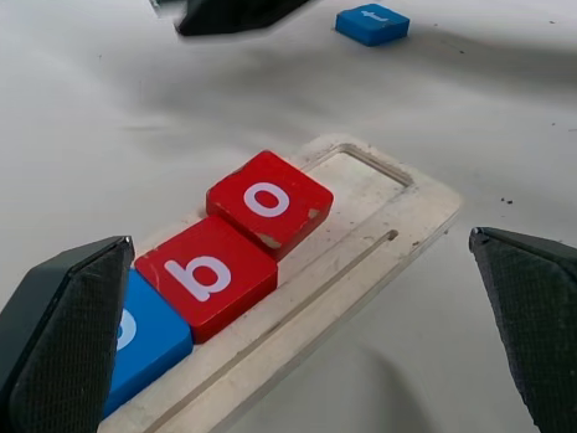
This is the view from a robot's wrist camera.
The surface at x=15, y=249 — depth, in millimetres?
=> 154 mm
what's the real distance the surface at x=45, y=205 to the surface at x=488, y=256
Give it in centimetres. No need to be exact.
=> 15 cm
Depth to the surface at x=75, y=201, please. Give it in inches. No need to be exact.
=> 7 in
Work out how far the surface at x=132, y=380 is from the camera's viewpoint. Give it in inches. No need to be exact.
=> 4 in
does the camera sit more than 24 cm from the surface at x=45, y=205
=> no
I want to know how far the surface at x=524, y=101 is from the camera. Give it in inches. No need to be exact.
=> 9 in
